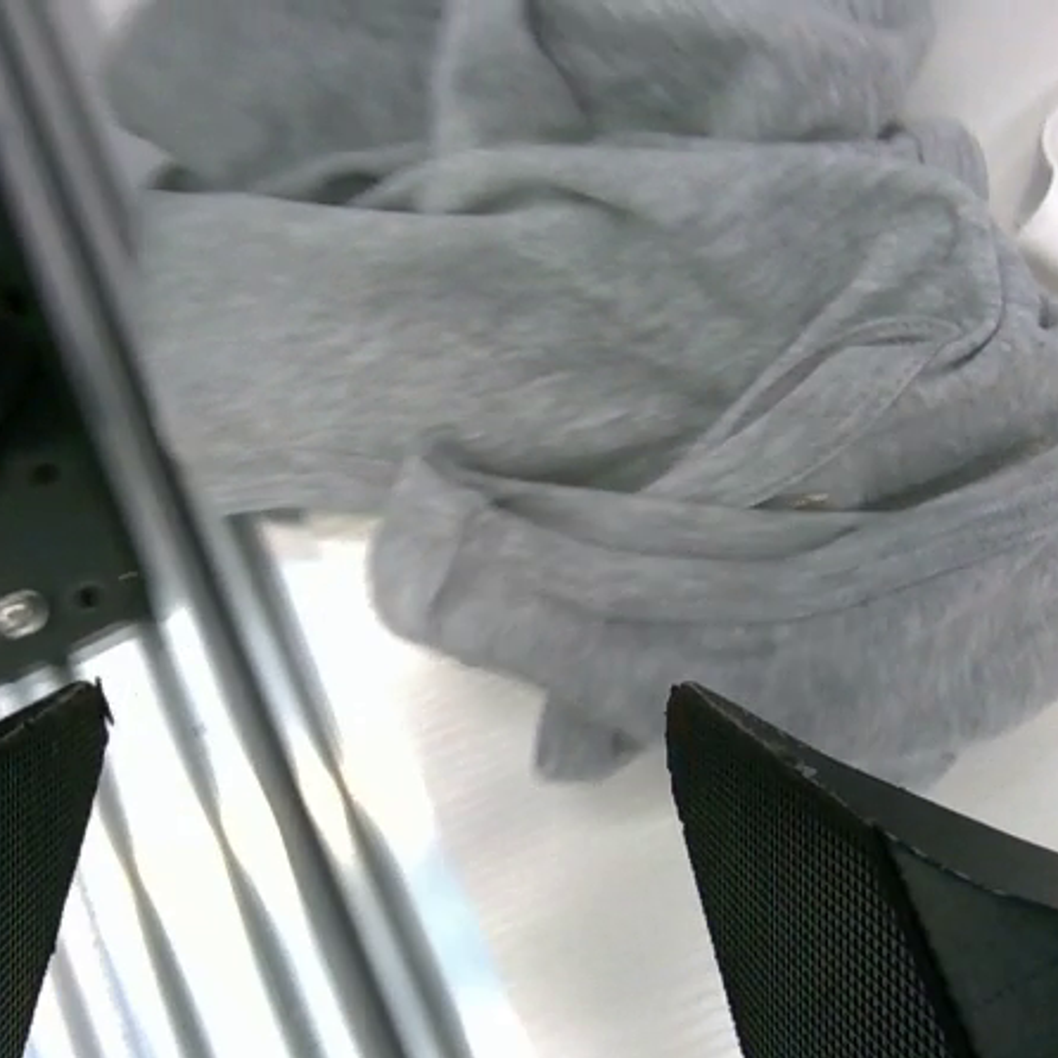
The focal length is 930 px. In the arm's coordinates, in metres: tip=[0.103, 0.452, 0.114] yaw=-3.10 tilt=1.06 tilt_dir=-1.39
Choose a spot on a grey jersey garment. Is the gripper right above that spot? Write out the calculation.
Grey jersey garment: pixel (684, 366)
Spot straight below the gripper: (471, 716)
Error right in the picture ≈ 0.054 m
Error up in the picture ≈ 0.075 m
Picture right, in the arm's axes = (cos(yaw), sin(yaw)) = (cos(-3.10), sin(-3.10)) = (-0.999, -0.042)
Picture up, in the arm's axes = (-sin(yaw), cos(yaw)) = (0.042, -0.999)
Move = error right × picture right + error up × picture up = 0.054 × (-0.999, -0.042) + 0.075 × (0.042, -0.999) = (-0.051, -0.077) m
Target = tip + move = (0.103, 0.452) + (-0.051, -0.077) = (0.052, 0.375) m
Distance to move = √((-0.051)² + (-0.077)²) = 0.092 m
Lined up (within 0.02 m)? 0.092 ≥ 0.02, so no
